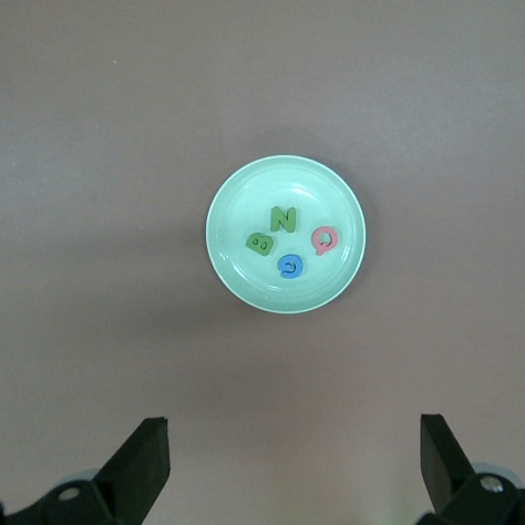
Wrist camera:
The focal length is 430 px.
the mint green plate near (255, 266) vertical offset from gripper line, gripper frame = up: 1.5cm
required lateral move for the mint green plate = left
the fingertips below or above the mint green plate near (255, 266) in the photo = below
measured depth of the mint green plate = 55.9cm
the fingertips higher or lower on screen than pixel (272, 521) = higher
